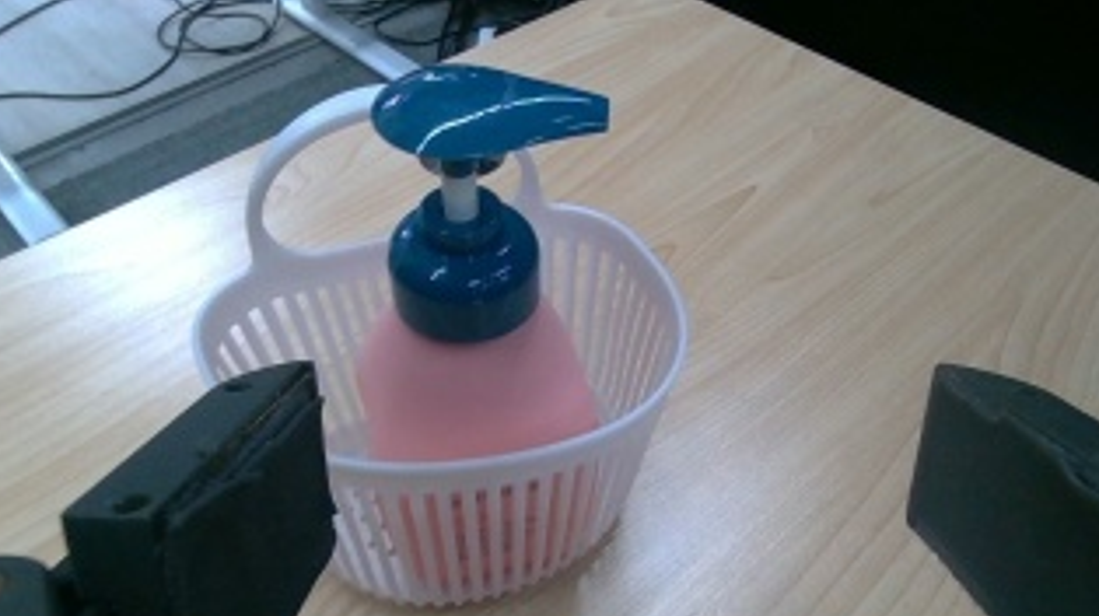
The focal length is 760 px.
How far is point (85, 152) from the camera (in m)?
1.463
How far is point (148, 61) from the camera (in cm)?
166.2
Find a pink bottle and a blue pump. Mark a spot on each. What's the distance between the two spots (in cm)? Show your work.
Pink bottle: pixel (477, 372), depth ≈ 19.2 cm
Blue pump: pixel (488, 110), depth ≈ 15.1 cm
Gap across the image ≈ 5.0 cm
Depth gap = 19.2 − 15.1 = 4.1 cm
Straight-line distance = √(gap across the image² + depth gap²) = √(5.0² + 4.1²) = 6.5 cm
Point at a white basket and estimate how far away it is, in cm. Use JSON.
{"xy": [446, 505], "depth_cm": 20.5}
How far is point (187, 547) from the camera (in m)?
0.069
